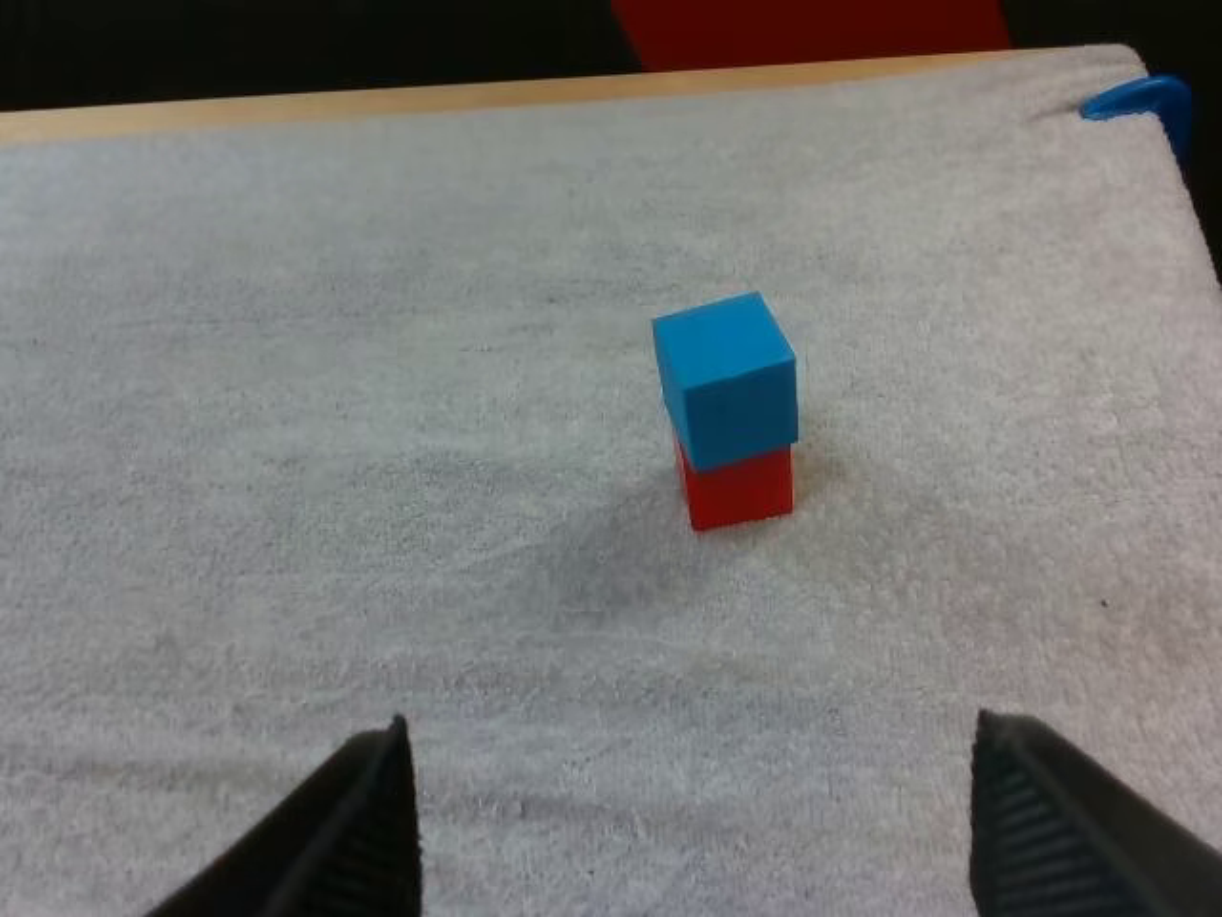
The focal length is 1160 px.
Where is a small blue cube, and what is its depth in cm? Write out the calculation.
Position in the image: (722, 352)
Edge pixels: (709, 303), (751, 456)
Span in pixels = √((751 − 709)² + (456 − 303)²) = 159 px
Actual span ≈ 5.5 cm
Distance from the camera = focal length × actual span ÷ span in pixels = 1160 × 5.5 ÷ 159 = 40.1 cm
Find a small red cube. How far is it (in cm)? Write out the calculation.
Position in the image: (753, 488)
Edge pixels: (684, 485), (791, 485)
Span in pixels = 791 − 684 = 107 px
Actual span ≈ 4.0 cm
Distance from the camera = focal length × actual span ÷ span in pixels = 1160 × 4.0 ÷ 107 = 43.4 cm
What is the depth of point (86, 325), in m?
0.589
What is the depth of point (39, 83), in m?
1.113
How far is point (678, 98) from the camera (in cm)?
67.8
